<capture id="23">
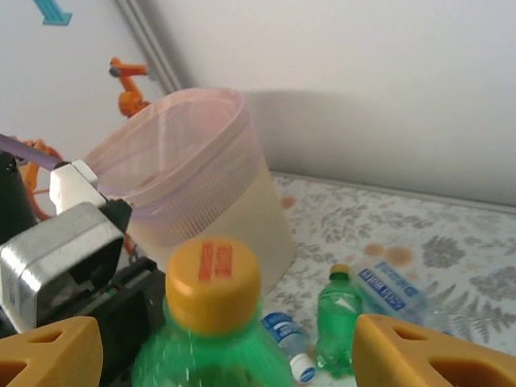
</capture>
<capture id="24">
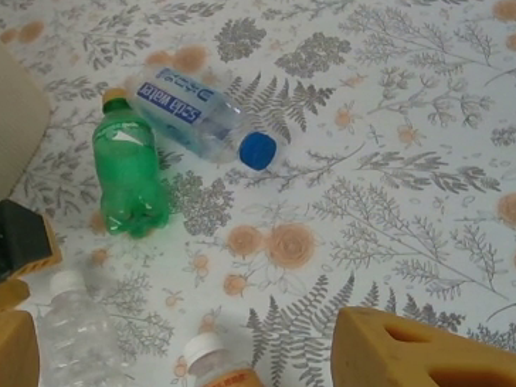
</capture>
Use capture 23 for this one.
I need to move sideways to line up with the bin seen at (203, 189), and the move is 28 millimeters left.
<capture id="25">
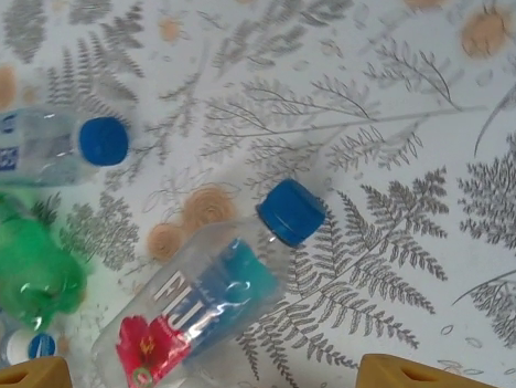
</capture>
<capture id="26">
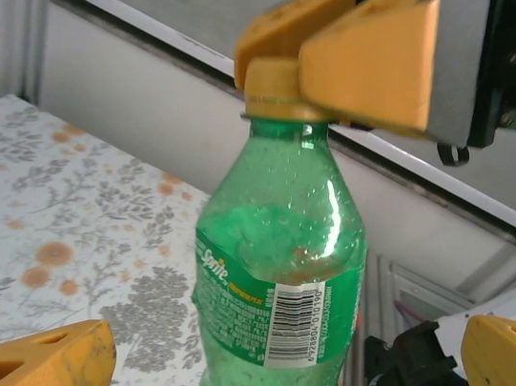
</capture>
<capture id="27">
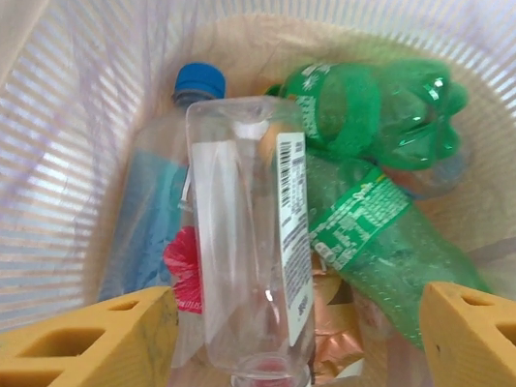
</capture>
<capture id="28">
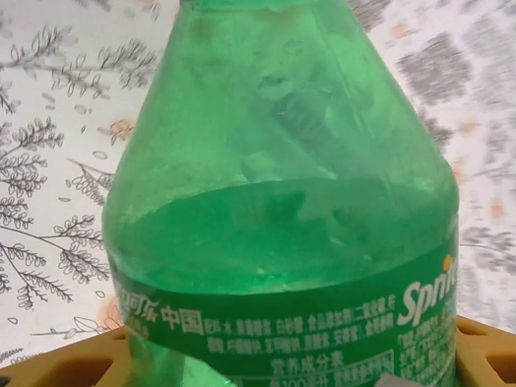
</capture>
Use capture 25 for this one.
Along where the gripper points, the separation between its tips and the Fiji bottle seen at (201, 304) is 108 millimeters.
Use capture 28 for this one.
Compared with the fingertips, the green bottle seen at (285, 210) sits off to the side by 2 millimeters left.
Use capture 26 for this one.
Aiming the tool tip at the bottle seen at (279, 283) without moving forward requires 2 millimeters left and 3 millimeters up.
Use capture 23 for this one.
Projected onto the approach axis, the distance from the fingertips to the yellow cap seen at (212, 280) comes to 25 millimeters.
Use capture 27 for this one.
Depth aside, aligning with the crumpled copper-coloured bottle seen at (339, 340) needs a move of 25 millimeters right and 116 millimeters down.
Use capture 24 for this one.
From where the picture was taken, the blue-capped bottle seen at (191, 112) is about 511 millimeters away.
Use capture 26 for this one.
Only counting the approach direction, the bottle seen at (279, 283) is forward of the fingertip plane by 18 millimeters.
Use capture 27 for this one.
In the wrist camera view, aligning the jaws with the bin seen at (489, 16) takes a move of 101 millimeters right and 55 millimeters up.
